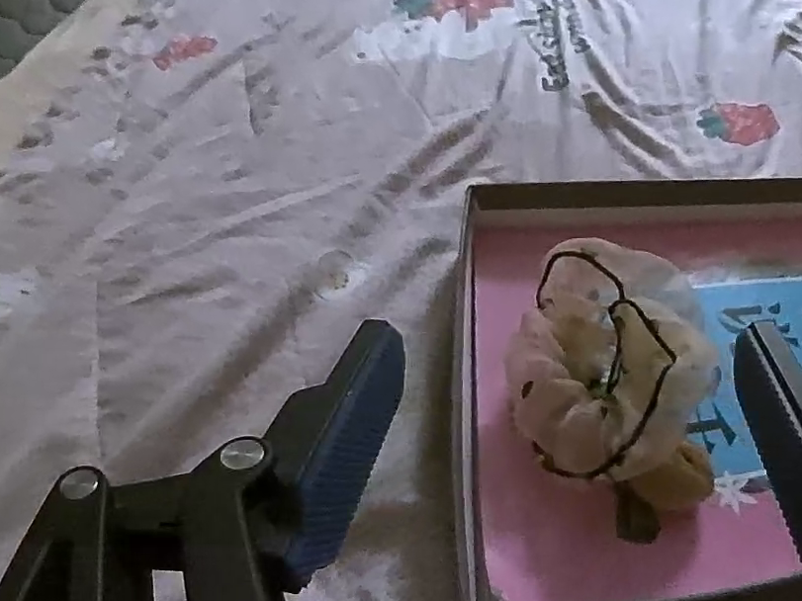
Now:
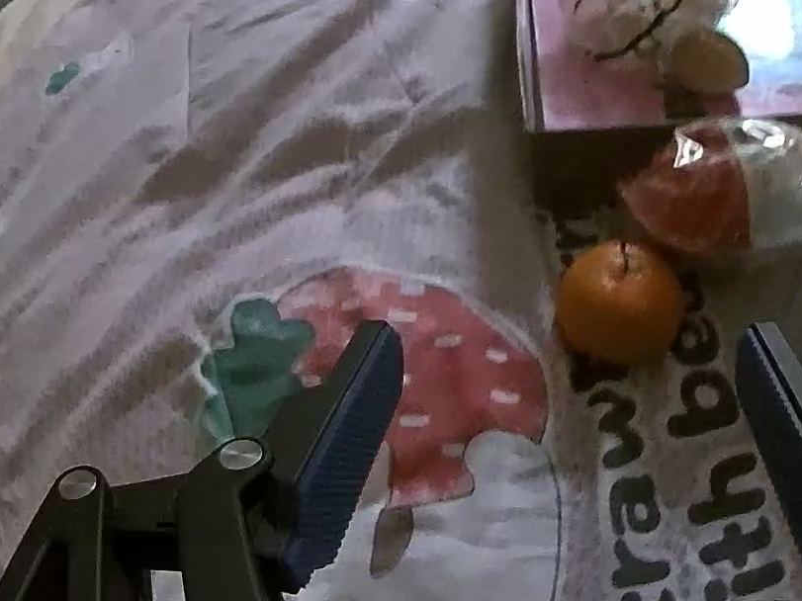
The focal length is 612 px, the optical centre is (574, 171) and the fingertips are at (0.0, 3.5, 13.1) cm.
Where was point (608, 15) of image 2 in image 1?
[564, 415]
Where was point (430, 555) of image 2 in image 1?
out of view
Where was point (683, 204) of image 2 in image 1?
out of view
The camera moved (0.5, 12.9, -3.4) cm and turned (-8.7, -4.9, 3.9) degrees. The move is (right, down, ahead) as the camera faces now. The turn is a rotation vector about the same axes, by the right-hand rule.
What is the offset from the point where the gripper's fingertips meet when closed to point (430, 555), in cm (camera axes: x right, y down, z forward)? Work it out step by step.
In image 1: out of view, so can't triangulate
Depth by eye ≈ 14.0 cm
Right of the camera ≈ -3.9 cm
Down from the camera ≈ 10.5 cm
From the fingertips = (right, down, depth) − fingertips = (-3.9, 10.5, 14.0) − (0.0, 3.5, 13.1) = (-3.9, 7.0, 0.9) cm
Between the fingers? no
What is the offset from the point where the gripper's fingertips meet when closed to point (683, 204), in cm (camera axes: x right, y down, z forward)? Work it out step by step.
In image 1: out of view, so can't triangulate
Depth by eye ≈ 18.1 cm
Right of the camera = (x − centre x) × depth ÷ focal length = (683 − 574) × 18.1 ÷ 612 = 3.2 cm
Down from the camera = (y − centre y) × depth ÷ focal length = (204 − 171) × 18.1 ÷ 612 = 1.0 cm
From the fingertips = (right, down, depth) − fingertips = (3.2, 1.0, 18.1) − (0.0, 3.5, 13.1) = (3.2, -2.5, 5.0) cm
Between the fingers? no
